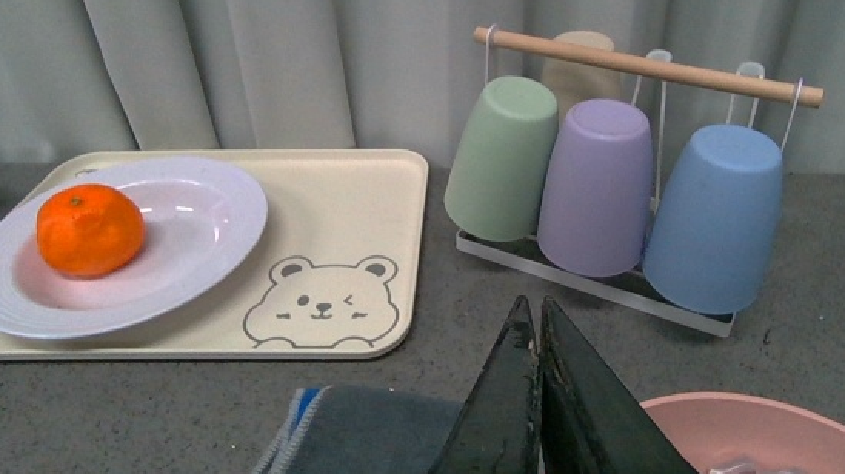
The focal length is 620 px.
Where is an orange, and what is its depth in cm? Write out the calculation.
Location: (90, 225)
Opposite edges: (90, 183), (90, 277)
Apparent span = 277 - 183 = 94 px
Real span: about 7.6 cm
Distance = focal length * real span / apparent span = 620 * 7.6 / 94 = 50.1 cm
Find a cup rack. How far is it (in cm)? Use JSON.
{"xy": [627, 290], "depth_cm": 46.5}
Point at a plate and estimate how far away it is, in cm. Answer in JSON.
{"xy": [202, 206], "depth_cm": 57.0}
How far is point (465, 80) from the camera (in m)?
0.57
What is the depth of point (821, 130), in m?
0.62
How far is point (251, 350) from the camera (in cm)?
42.1
